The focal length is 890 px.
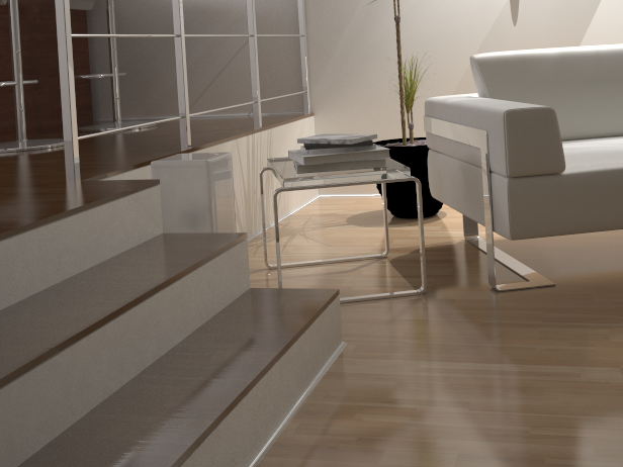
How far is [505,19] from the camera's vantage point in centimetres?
432

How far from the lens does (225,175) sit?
109 inches

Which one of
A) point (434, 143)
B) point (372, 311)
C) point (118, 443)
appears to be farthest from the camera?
point (434, 143)

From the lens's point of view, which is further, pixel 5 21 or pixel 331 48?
pixel 331 48

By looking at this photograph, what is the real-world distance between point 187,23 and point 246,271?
272cm

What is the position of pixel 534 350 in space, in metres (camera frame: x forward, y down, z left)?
(2.30, 0.29, -0.56)

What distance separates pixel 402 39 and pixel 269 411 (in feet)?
9.73

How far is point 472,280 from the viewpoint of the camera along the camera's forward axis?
2.97 m

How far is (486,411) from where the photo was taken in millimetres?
1964

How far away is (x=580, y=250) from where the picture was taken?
3268 millimetres

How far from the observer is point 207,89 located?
4.87 meters

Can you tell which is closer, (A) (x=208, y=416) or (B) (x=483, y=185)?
(A) (x=208, y=416)

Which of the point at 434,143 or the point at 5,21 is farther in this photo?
the point at 5,21

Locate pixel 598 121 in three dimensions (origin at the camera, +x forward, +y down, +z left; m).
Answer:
(3.25, -0.41, -1.07)

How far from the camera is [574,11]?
13.8ft

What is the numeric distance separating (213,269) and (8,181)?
0.81 m

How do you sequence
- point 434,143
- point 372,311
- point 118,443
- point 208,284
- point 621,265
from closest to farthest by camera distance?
point 118,443, point 208,284, point 372,311, point 621,265, point 434,143

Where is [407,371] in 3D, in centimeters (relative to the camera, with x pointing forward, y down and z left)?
(223, 32, -23)

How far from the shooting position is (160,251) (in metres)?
2.30

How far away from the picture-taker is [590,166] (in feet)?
8.79

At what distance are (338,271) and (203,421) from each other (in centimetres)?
161

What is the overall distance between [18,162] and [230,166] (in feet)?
2.83

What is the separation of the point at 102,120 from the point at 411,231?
217 cm
